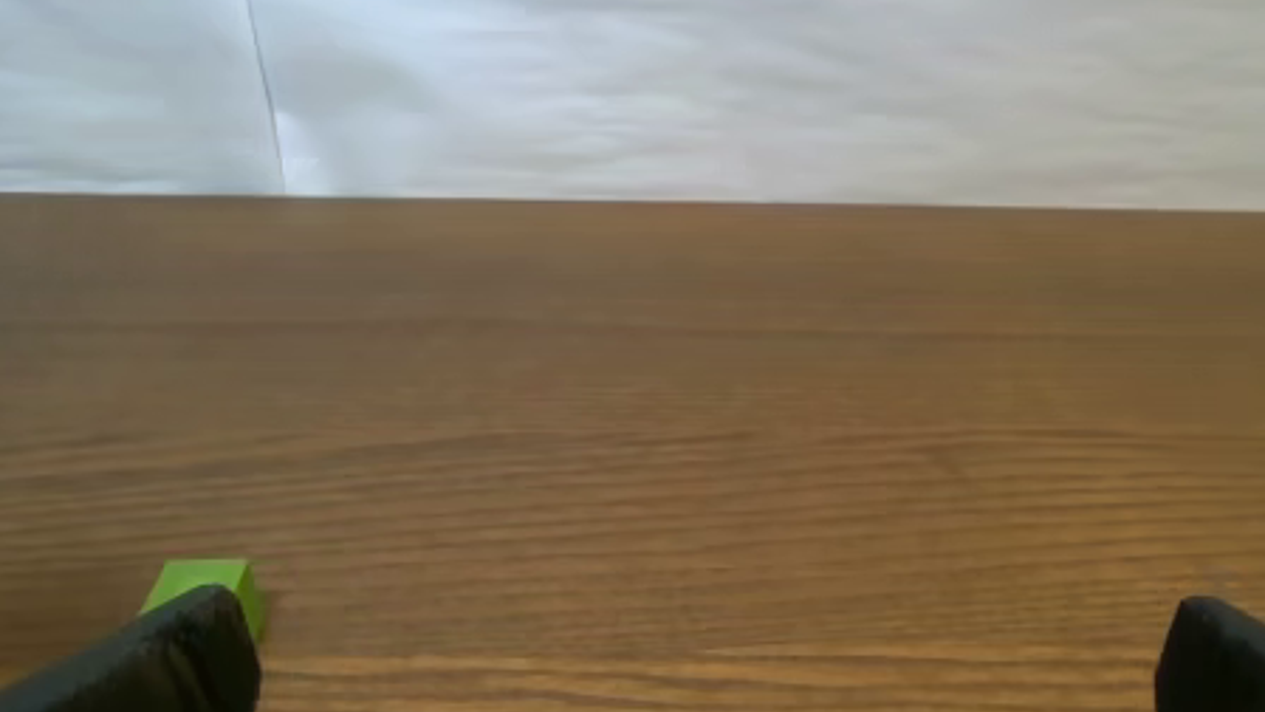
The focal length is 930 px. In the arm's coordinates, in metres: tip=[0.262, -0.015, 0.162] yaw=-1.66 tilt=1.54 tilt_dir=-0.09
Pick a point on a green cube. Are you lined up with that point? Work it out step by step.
Green cube: at (207, 566)
Going straight down, the gripper lands: below the image
Offset right in the image: about -0.161 m
Offset up in the image: about 0.155 m
Image right, in the arm's axes = (cos(yaw), sin(yaw)) = (cos(-1.66), sin(-1.66)) = (-0.089, -0.996)
Image up, in the arm's axes = (-sin(yaw), cos(yaw)) = (0.996, -0.089)
Move = offset right * image right + offset up * image up = -0.161 * (-0.089, -0.996) + 0.155 * (0.996, -0.089) = (0.169, 0.147) m
Target = tip + move = (0.262, -0.015) + (0.169, 0.147) = (0.431, 0.132) m
Distance to move = sqrt(0.169^2 + 0.147^2) = 0.224 m
Lined up (within 0.02 m)? 0.224 >= 0.02, so no
